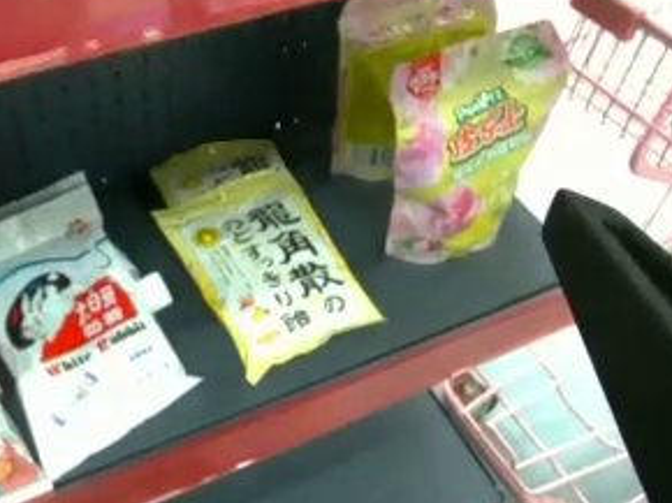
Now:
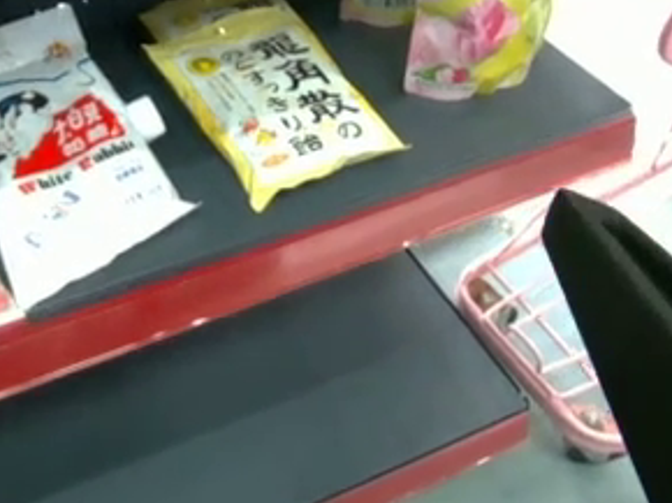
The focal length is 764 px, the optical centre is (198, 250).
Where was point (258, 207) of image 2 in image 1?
[253, 380]
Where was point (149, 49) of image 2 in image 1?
[158, 217]
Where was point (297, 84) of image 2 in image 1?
[289, 257]
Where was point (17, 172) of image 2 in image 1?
[44, 355]
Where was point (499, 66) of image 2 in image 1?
[469, 237]
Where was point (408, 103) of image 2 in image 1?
[390, 265]
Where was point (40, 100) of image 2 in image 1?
[63, 281]
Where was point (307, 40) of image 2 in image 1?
[298, 208]
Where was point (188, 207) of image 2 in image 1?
[193, 382]
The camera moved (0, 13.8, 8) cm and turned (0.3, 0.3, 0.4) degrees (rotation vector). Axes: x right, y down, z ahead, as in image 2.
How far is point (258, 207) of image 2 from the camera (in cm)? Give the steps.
Match in image 1: (253, 380)
Lens distortion: small
Without the rotation = (253, 380) rotated by (-0.3, -0.3, -0.4) degrees = (250, 384)
Shift in y = 384 - 207 = 177 px
Pixels from centre = 384 - 250 = 134 px
Depth = (focal length * move down - pixels from centre * move ahead) / shift = (764 * 13.8 - 134 * 8) / 177 = (10543.2 - 1072) / 177 = 9471.2 / 177 = 53.5 cm
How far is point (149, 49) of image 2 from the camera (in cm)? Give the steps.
Match in image 1: (158, 217)
Lens distortion: small
Without the rotation = (158, 217) rotated by (-0.3, -0.3, -0.4) degrees = (154, 221)
Shift in y = 221 - 49 = 172 px
Pixels from centre = 221 - 250 = -29 px
Depth = (focal length * move down - pixels from centre * move ahead) / shift = (764 * 13.8 - (-29) * 8) / 172 = (10543.2 - (-232)) / 172 = 10775.2 / 172 = 62.6 cm
